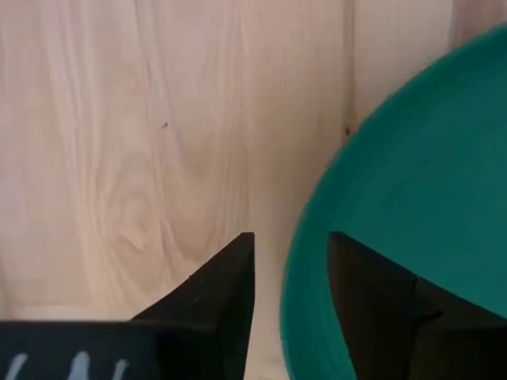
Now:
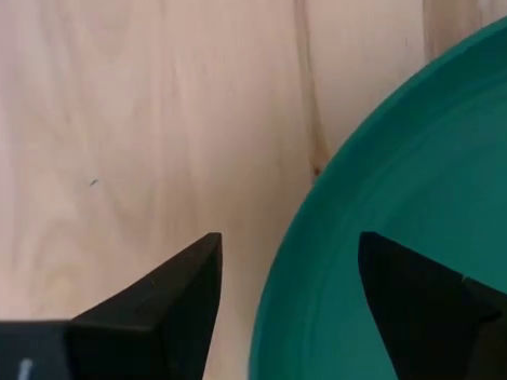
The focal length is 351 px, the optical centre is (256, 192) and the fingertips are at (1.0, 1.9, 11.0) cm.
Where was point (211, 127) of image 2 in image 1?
[265, 90]
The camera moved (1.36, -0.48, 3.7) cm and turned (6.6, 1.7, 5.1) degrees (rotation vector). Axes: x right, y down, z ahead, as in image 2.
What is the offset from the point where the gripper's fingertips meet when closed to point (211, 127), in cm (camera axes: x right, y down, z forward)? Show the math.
Same point in image 1: (265, 90)
Lens distortion: small
With the camera's turn undone = (265, 90) rotated by (-6.6, -1.7, -5.1) degrees = (247, 133)
Disparity in x = 247 − 211 = 36 px
Pixels from centre = 247 − 256 = -9 px
Depth = (focal length × move right − pixels from centre × move ahead) ÷ disparity = (351 × 1.36 − (-9) × 3.7) ÷ 36 = (477.36 − (-33.3)) ÷ 36 = 510.66 ÷ 36 = 14.2 cm
Right of the camera = (x − centre x) × depth ÷ focal length = (211 − 256) × 14.2 ÷ 351 = -1.8 cm
Down from the camera = (y − centre y) × depth ÷ focal length = (127 − 192) × 14.2 ÷ 351 = -2.6 cm
From the fingertips = (right, down, depth) − fingertips = (-1.8, -2.6, 14.2) − (1.0, 1.9, 11.0) = (-2.8, -4.5, 3.2) cm
Between the fingers? no
